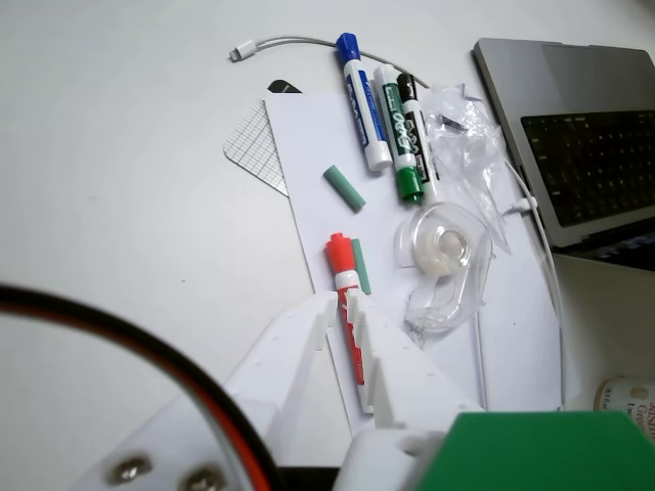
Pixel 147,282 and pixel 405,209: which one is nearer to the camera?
pixel 147,282
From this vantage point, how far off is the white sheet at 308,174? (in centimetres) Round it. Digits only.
27
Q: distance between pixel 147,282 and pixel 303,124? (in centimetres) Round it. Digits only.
16
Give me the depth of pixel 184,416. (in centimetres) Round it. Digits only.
7
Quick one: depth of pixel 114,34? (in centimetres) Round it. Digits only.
25
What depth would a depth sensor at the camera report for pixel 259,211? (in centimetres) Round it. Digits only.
25
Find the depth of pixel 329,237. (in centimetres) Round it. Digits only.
26
